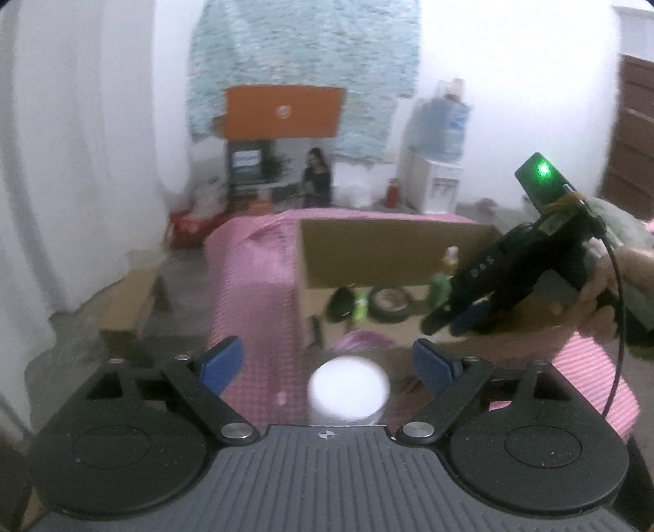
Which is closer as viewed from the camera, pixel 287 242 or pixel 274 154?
pixel 287 242

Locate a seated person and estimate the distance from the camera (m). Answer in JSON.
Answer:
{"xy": [317, 176], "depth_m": 1.187}

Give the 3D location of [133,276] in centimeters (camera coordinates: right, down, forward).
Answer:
(-62.7, 2.0, 84.7)

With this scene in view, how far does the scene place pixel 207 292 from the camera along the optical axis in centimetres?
107.6

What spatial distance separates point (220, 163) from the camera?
5.401 ft

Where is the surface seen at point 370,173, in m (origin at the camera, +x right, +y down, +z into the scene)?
(0.271, -0.608, 1.847)

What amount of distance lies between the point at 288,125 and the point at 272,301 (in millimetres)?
853

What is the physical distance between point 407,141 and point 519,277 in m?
1.77

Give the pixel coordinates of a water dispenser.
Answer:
(437, 164)

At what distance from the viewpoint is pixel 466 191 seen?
1938 mm

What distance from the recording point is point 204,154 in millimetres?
1603

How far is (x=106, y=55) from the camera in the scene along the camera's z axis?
2.497 ft

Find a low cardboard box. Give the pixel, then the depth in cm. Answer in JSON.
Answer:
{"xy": [127, 311], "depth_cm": 72.2}

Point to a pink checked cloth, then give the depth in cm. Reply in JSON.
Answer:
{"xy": [254, 287], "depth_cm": 41.4}

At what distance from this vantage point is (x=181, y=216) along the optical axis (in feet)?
4.28

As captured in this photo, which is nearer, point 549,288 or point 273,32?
point 549,288

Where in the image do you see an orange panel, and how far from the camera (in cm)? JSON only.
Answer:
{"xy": [282, 113], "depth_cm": 99.1}

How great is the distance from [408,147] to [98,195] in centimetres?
170.4

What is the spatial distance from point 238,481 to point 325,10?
1876 millimetres

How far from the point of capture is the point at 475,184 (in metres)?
1.91

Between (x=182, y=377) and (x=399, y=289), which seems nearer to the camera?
(x=182, y=377)

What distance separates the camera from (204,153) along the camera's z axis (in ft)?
5.25
